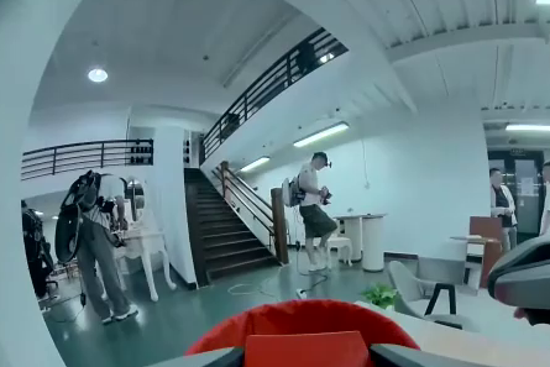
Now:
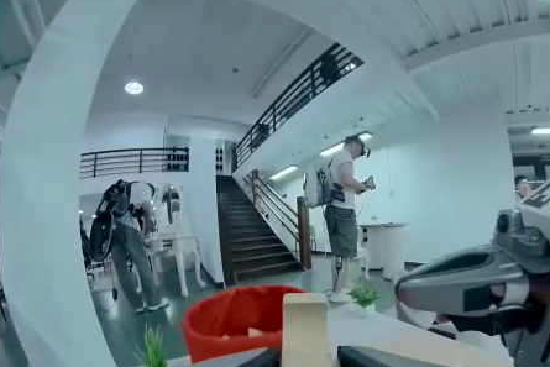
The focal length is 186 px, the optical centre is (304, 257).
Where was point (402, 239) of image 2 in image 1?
[380, 230]
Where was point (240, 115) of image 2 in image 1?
[208, 105]
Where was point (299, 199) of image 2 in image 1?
[273, 191]
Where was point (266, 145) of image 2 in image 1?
[236, 135]
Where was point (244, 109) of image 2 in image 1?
[212, 98]
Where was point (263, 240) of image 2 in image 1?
[236, 235]
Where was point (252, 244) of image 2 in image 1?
[225, 239]
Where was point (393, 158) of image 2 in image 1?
[369, 150]
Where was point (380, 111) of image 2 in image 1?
[357, 103]
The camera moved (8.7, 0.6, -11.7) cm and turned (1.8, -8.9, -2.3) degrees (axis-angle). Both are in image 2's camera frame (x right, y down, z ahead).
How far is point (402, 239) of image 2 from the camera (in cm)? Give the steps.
Same point in image 1: (380, 230)
Lens distortion: too large to triangulate
Depth by eye ~ 226.7 cm
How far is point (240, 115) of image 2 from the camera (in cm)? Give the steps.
Same point in image 1: (208, 105)
Lens distortion: too large to triangulate
Depth by eye ~ 509.9 cm
